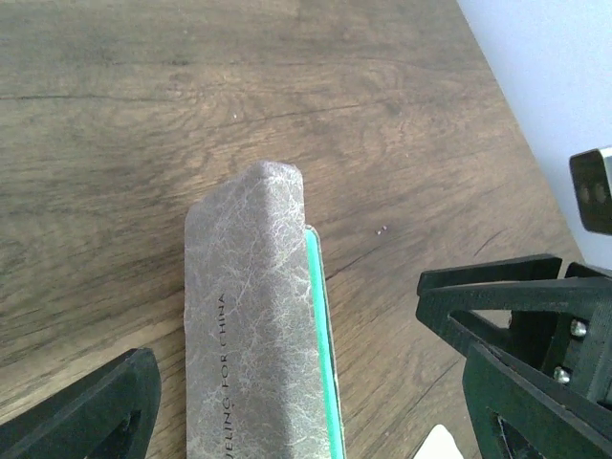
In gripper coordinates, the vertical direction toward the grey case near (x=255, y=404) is down.
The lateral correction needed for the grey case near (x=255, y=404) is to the left.
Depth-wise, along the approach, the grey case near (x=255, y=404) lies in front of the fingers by 1.2cm.
